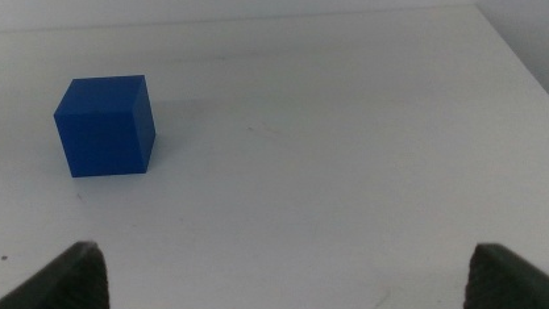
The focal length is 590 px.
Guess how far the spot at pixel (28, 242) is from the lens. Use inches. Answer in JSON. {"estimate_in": 14}
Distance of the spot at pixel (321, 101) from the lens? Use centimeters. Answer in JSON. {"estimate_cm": 48}
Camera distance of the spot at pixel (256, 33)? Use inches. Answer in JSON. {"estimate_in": 24}
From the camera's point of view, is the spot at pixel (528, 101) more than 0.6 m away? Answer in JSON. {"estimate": false}
